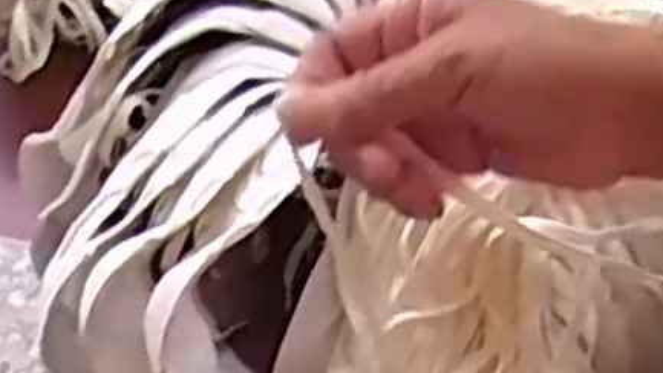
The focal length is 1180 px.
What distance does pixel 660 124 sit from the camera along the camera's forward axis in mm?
377

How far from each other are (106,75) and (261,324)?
0.20m

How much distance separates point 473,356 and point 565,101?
0.967 feet

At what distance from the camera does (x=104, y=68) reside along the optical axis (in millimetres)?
773

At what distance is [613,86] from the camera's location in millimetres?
373

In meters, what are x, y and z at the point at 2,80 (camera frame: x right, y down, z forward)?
(-0.295, -0.097, 1.105)

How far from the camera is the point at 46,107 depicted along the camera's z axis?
1137 mm

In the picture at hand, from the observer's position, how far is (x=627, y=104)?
375 mm

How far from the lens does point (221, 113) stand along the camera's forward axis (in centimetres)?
70.7

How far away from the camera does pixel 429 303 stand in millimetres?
625

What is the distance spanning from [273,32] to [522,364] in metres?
0.27

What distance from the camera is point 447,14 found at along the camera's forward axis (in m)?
0.39

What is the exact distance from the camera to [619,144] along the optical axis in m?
0.39

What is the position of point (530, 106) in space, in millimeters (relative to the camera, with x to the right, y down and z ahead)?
(65, -26, 382)

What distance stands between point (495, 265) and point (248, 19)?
0.800 ft

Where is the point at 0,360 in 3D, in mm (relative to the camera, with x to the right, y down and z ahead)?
(-257, 136, 968)
